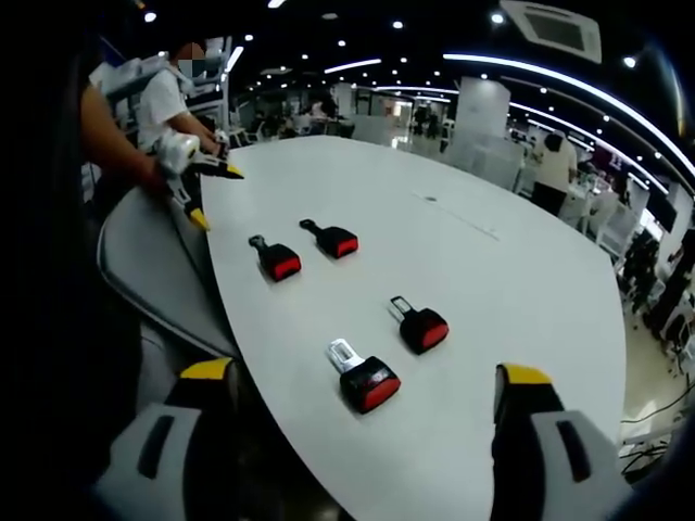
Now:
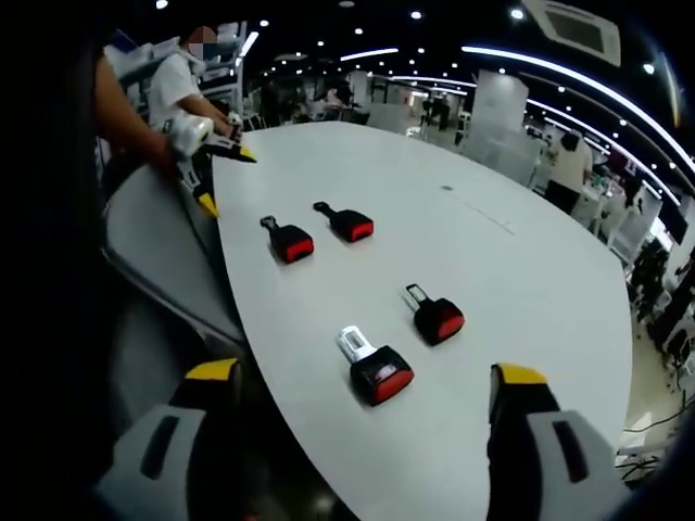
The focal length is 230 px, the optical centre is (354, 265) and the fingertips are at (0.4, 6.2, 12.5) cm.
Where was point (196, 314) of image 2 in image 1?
[189, 330]
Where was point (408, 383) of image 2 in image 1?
[396, 391]
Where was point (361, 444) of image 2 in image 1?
[353, 449]
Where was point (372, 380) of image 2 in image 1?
[360, 388]
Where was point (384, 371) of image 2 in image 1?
[373, 380]
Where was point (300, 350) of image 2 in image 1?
[291, 363]
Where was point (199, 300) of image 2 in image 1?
[192, 317]
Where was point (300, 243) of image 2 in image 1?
[287, 261]
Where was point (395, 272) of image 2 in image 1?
[380, 284]
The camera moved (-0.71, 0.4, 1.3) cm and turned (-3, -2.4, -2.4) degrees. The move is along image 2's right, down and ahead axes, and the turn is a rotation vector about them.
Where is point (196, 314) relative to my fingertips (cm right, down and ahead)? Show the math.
Same point in image 1: (189, 330)
Lens distortion: too large to triangulate
Depth by eye ≈ 19.0 cm
Right of the camera ≈ -16.1 cm
Down from the camera ≈ 5.0 cm
Offset = (right, down, depth) − fingertips = (-16.1, 5.0, 19.0) − (0.4, 6.2, 12.5) = (-16.5, -1.2, 6.5) cm
Between the fingers? no
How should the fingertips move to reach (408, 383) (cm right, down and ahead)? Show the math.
Same point in image 1: (396, 391)
Lens distortion: too large to triangulate
Depth by eye ≈ 20.0 cm
Right of the camera ≈ 5.3 cm
Down from the camera ≈ 11.6 cm
Offset = (right, down, depth) − fingertips = (5.3, 11.6, 20.0) − (0.4, 6.2, 12.5) = (4.9, 5.4, 7.5) cm
Between the fingers? no
